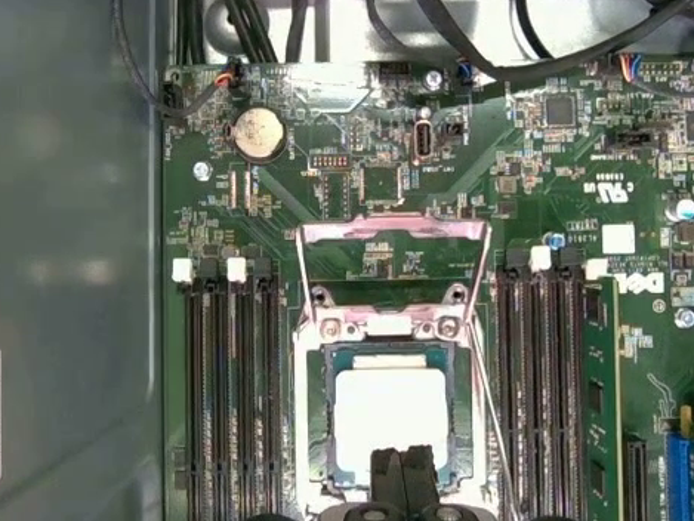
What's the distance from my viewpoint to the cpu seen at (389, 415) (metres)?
about 0.228 metres

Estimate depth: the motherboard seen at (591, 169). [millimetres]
about 235 millimetres

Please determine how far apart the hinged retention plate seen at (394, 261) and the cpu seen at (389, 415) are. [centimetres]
about 6.0 centimetres

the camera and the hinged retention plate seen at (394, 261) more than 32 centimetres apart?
no

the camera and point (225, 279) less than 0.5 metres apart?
yes

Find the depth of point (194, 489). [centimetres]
about 23.6 centimetres

